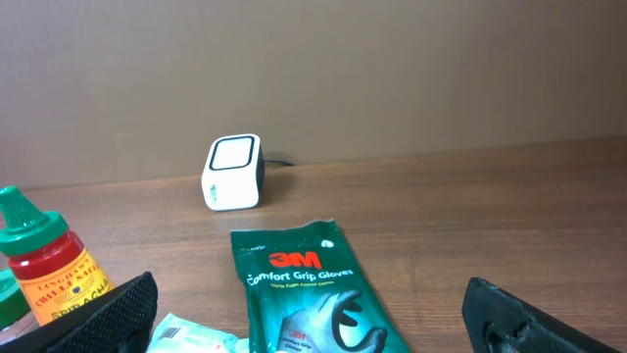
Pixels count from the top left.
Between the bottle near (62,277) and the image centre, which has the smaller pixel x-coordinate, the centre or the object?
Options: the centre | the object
the object
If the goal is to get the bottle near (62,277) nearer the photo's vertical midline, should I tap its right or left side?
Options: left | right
left
